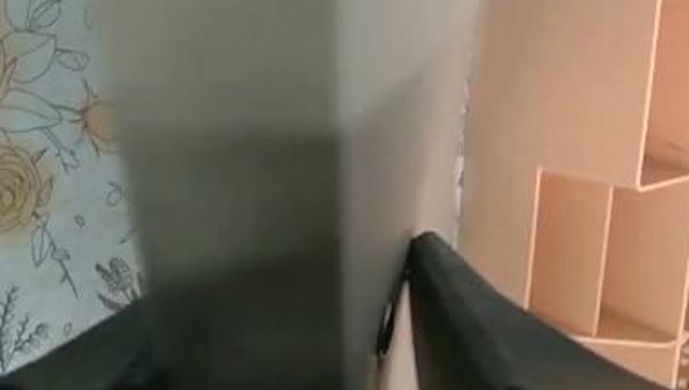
What's the extra depth of point column 659, row 267 beyond point column 298, row 287? No need to be exact.
Answer: Just about 30 cm.
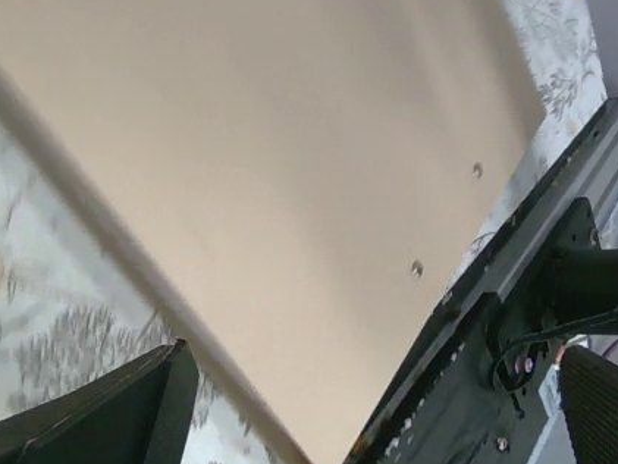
What's the extra depth of point column 134, row 251 beyond point column 573, row 432? No need to be exact.
Answer: Just about 9 cm.
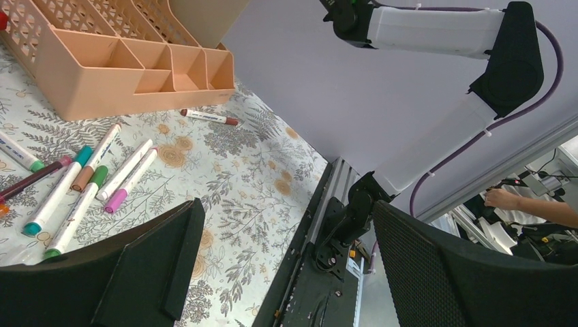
What's the extra depth of point column 362, row 90 beyond point column 143, row 205? No need to be exact.
Answer: Just about 40 cm.
